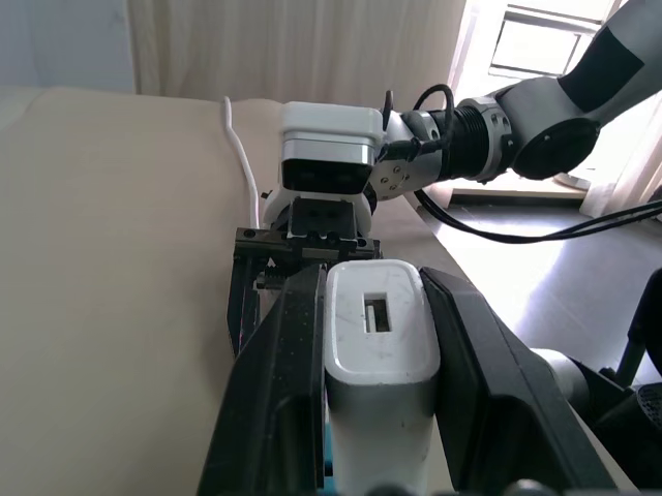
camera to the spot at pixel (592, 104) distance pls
About 301 mm
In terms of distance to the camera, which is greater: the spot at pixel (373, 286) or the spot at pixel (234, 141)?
The spot at pixel (234, 141)
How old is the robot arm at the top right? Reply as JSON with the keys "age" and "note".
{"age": null, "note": "The arm's age can't be told from the photo."}
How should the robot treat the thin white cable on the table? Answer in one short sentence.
Move it gently and avoid pulling it tight or bending it sharply.
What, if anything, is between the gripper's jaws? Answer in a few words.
A white block with a rectangular port
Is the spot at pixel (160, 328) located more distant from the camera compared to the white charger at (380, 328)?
Yes
